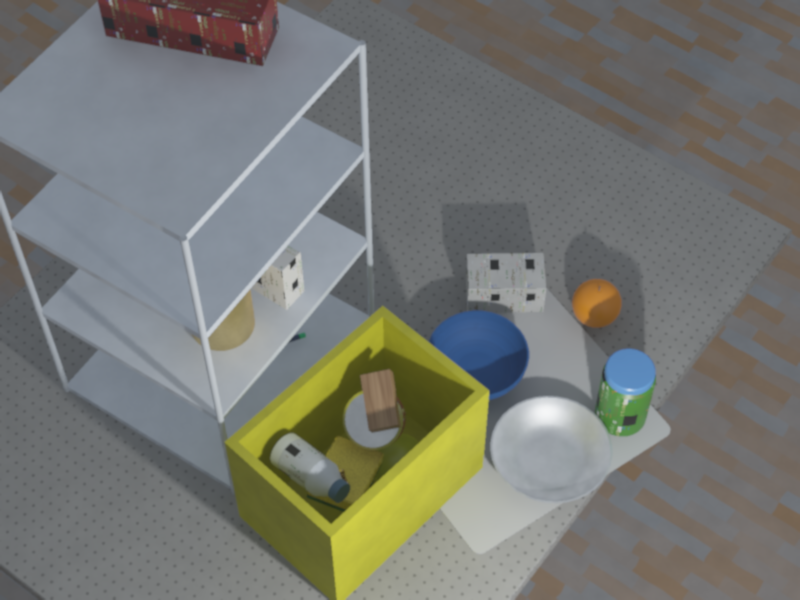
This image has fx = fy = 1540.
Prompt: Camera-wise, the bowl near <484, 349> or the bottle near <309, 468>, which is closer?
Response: bottle

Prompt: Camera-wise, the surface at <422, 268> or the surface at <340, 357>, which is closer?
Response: surface at <340, 357>

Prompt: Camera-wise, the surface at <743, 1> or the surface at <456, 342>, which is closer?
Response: surface at <456, 342>

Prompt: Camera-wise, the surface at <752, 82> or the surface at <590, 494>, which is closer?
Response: surface at <590, 494>

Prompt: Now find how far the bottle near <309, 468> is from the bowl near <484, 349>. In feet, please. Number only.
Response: 1.4

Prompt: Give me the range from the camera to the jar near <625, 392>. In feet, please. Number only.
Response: 7.2

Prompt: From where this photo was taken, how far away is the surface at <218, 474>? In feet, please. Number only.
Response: 7.4

